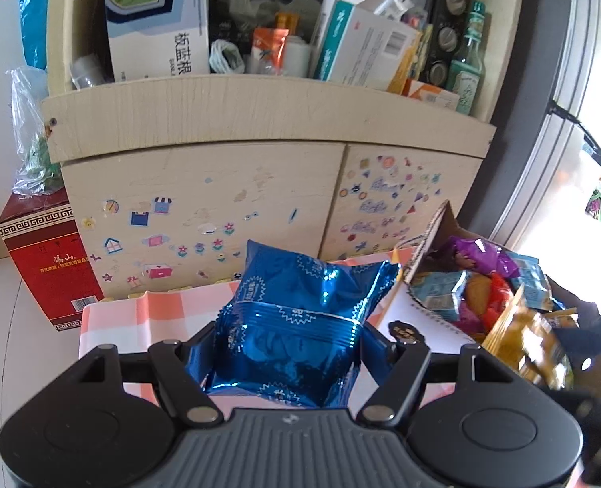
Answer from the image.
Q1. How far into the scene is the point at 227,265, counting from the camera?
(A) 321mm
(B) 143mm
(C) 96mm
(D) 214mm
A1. (A)

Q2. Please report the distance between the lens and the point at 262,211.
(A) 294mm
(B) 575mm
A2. (A)

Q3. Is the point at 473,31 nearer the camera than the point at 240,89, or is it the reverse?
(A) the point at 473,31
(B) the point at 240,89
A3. (B)

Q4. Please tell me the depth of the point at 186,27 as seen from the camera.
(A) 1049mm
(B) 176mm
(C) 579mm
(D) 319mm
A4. (B)

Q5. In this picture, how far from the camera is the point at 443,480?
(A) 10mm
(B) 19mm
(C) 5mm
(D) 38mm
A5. (D)

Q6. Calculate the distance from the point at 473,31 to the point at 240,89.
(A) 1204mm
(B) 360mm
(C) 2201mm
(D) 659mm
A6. (B)

